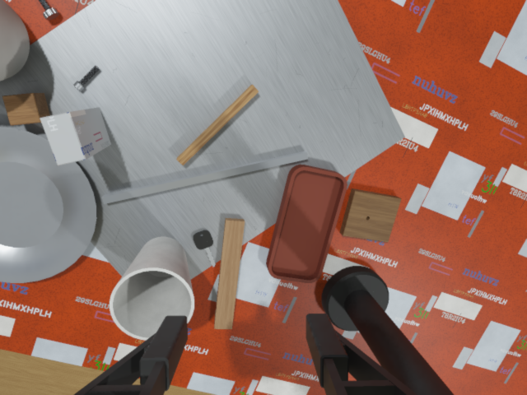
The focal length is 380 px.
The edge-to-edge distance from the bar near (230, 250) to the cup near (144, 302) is 4.2 cm.
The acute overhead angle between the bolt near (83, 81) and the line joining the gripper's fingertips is 43°.
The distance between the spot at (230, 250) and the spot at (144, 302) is 11.4 cm.
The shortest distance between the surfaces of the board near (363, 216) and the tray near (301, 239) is 1.4 cm.
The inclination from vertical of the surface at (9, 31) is 2°.
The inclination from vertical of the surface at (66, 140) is 90°.
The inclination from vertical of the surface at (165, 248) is 6°.
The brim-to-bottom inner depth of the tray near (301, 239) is 1.2 cm.
